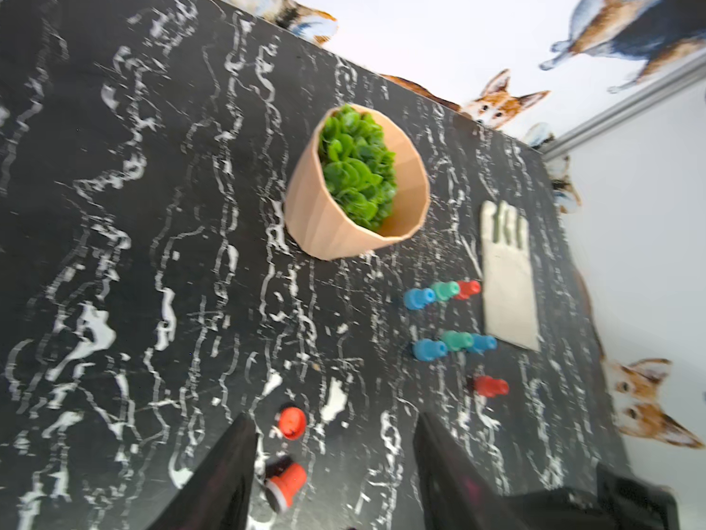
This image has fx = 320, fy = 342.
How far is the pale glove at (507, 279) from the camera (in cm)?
53.6
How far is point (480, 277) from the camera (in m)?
0.532
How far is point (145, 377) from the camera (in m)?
0.267
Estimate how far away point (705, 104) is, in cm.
59.3
